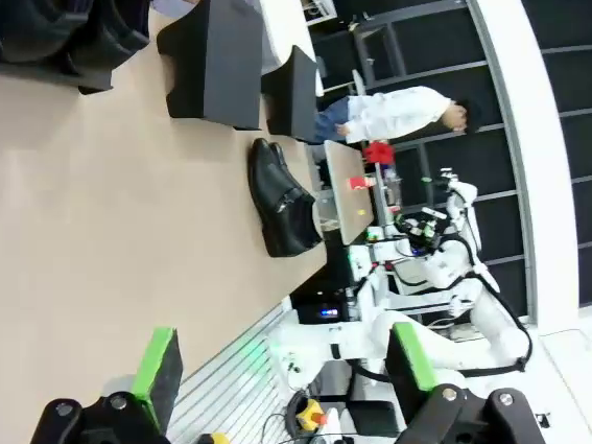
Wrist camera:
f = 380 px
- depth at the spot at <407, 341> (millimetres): 134
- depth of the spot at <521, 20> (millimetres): 3424
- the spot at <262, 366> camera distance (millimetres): 973
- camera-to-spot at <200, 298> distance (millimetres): 565
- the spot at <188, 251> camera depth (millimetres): 557
